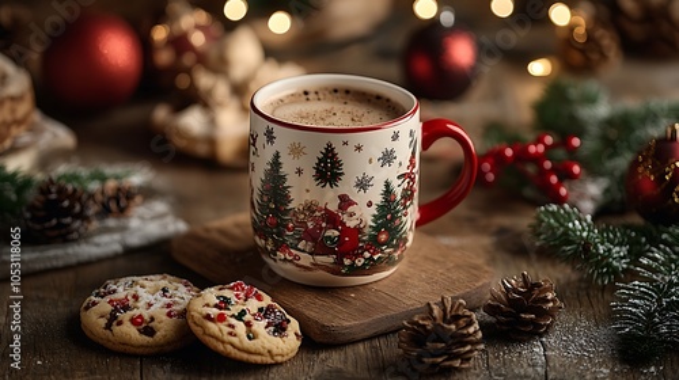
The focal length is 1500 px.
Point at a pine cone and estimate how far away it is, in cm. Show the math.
Pixel: (442, 337)
Edge pixels: (404, 352), (477, 323)
Apparent span = √((477 - 404)² + (352 - 323)²) = 79 px
True span ≈ 3.8 cm
Distance = focal length × true span / apparent span = 1500 × 3.8 / 79 = 72.2 cm
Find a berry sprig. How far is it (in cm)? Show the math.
Pixel: (534, 164)
Edge pixels: (478, 160), (580, 167)
Apparent span = √((580 - 478)² + (167 - 160)²) = 102 px
True span ≈ 5.9 cm
Distance = focal length × true span / apparent span = 1500 × 5.9 / 102 = 86.8 cm
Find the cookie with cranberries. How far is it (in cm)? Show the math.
Pixel: (140, 314)
Edge pixels: (80, 319), (185, 310)
Apparent span = √((185 - 80)² + (319 - 310)²) = 105 px
True span ≈ 5.2 cm
Distance = focal length × true span / apparent span = 1500 × 5.2 / 105 = 74.3 cm
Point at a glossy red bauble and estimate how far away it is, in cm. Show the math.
Pixel: (94, 63)
Edge pixels: (49, 91), (136, 34)
Apparent span = √((136 - 49)² + (91 - 34)²) = 104 px
True span ≈ 7.0 cm
Distance = focal length × true span / apparent span = 1500 × 7.0 / 104 = 101.0 cm
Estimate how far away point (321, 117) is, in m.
0.767
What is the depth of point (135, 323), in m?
0.731
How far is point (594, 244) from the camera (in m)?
0.812
